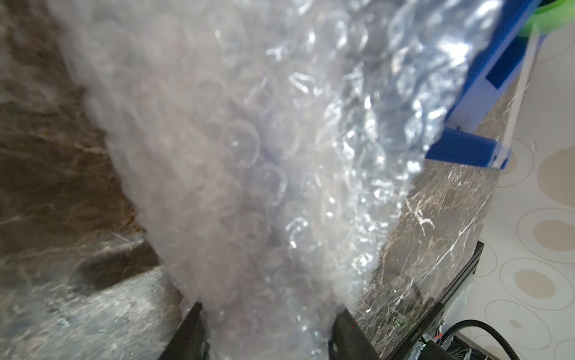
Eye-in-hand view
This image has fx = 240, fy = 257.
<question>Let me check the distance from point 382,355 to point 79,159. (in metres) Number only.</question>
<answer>0.109</answer>
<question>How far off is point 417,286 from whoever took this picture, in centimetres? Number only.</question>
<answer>35.9</answer>
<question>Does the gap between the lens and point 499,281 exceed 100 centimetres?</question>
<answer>no</answer>
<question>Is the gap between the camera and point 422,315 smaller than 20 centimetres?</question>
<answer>no</answer>
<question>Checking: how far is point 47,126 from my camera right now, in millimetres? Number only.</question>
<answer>65</answer>
